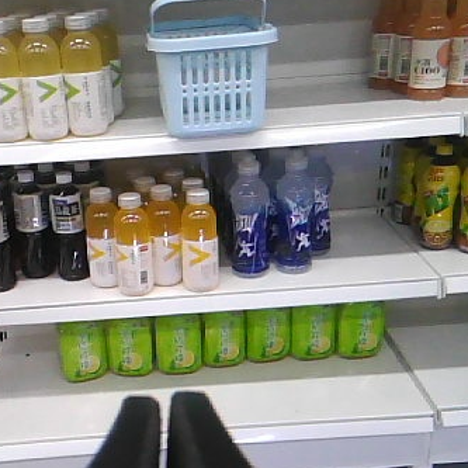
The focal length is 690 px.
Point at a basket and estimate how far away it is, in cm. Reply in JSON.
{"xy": [212, 61], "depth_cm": 104.4}
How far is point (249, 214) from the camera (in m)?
1.265
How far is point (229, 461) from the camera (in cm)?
9.3
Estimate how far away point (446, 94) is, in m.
1.255
